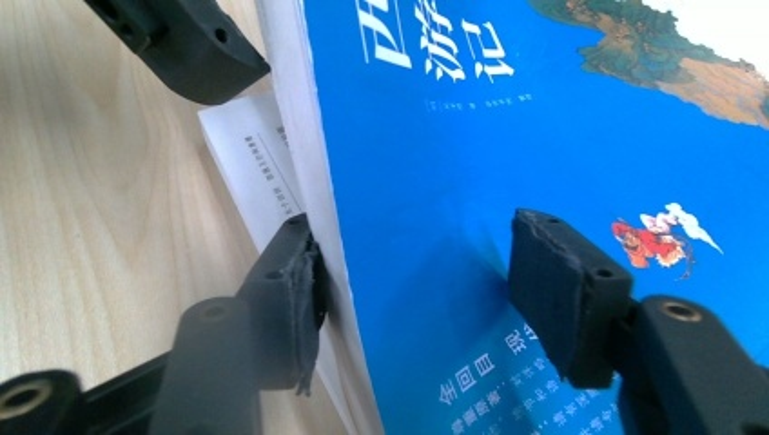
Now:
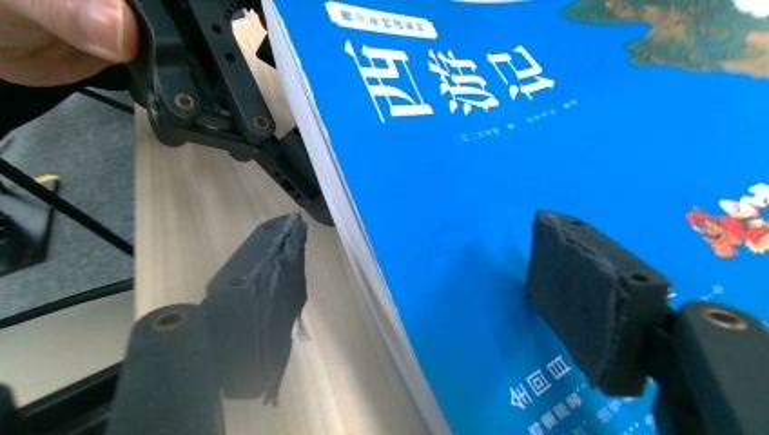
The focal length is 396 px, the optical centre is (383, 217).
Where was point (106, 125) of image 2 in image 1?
out of view
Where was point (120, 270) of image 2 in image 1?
out of view
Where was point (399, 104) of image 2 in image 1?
moved
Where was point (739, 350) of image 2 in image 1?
on the gripper
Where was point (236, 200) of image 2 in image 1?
[53, 202]
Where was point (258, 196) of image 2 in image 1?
[87, 199]
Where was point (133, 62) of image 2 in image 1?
moved
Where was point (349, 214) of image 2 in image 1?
moved
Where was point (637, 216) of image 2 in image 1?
hidden
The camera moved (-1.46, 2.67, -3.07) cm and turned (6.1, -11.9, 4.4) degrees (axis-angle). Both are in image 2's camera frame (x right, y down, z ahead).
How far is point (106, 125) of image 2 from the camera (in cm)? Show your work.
Match in image 1: out of view, so can't triangulate
Depth by eye ≈ 132.6 cm
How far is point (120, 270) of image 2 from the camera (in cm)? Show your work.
Match in image 1: out of view, so can't triangulate
Depth by eye ≈ 100.4 cm
